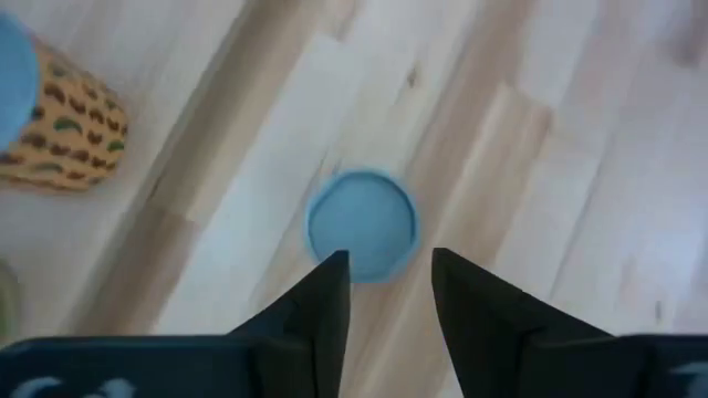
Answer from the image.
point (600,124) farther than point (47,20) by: 3.0 inches.
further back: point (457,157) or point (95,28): Point (457,157).
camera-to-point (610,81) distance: 10.2 inches.
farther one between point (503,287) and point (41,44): Point (41,44).
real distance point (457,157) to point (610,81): 5.2 inches.
